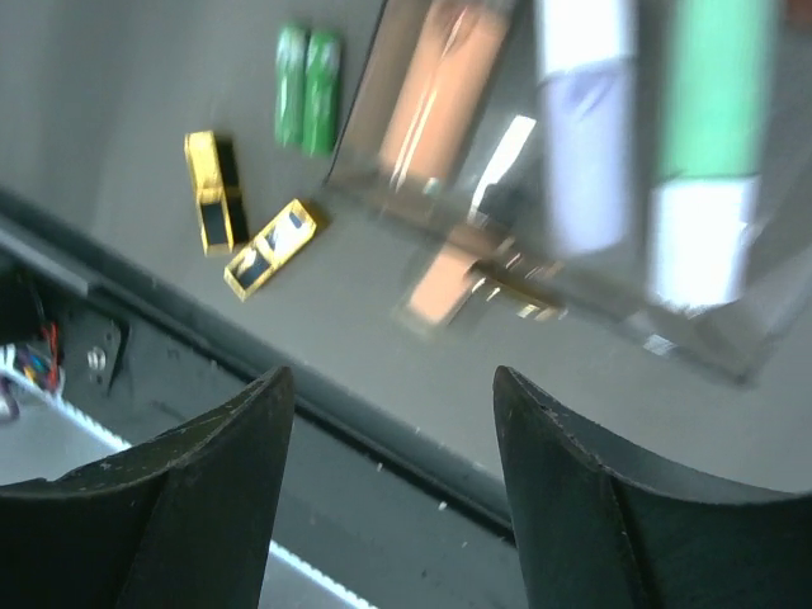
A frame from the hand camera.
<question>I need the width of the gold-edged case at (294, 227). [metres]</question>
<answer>0.026 m.</answer>
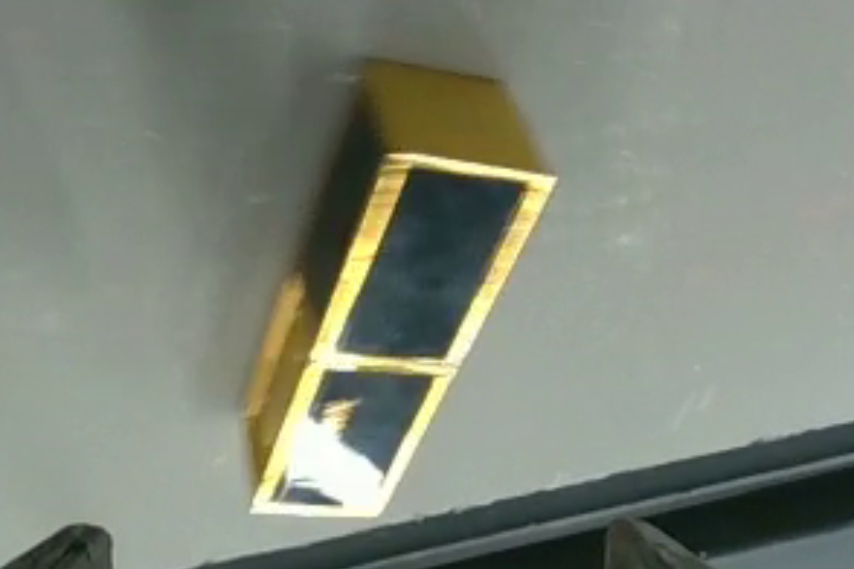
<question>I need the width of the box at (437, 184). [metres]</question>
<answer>0.029 m.</answer>
